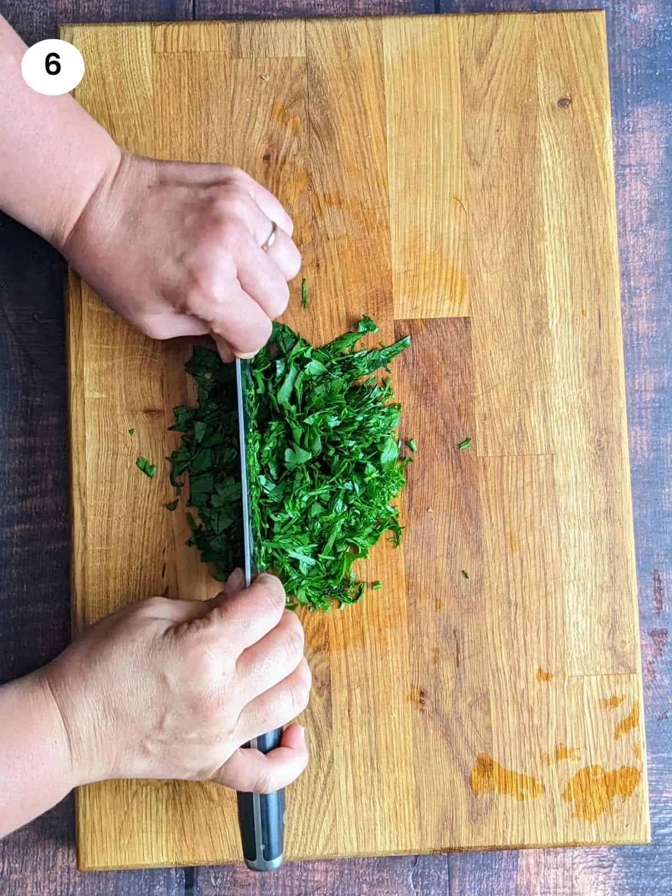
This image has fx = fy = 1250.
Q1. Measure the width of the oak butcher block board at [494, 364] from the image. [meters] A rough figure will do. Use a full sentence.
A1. The physical width of the oak butcher block board at [494, 364] comes out to 0.29m.

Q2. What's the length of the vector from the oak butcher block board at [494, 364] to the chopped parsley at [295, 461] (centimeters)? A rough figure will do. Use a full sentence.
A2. A string stretched from the oak butcher block board at [494, 364] to the chopped parsley at [295, 461] would measure 12cm.

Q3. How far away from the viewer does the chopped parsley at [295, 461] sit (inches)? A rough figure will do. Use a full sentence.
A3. The depth of the chopped parsley at [295, 461] is 25in.

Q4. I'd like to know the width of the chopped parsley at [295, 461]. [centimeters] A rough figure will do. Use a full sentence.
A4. To grasp the chopped parsley at [295, 461], the gripper must open about 12cm.

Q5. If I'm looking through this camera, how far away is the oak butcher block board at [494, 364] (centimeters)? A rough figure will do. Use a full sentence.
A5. From the lens, the oak butcher block board at [494, 364] is about 68cm away.

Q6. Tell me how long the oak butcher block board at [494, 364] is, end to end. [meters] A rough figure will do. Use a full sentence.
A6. Tip to tip, the oak butcher block board at [494, 364] measures about 0.45m.

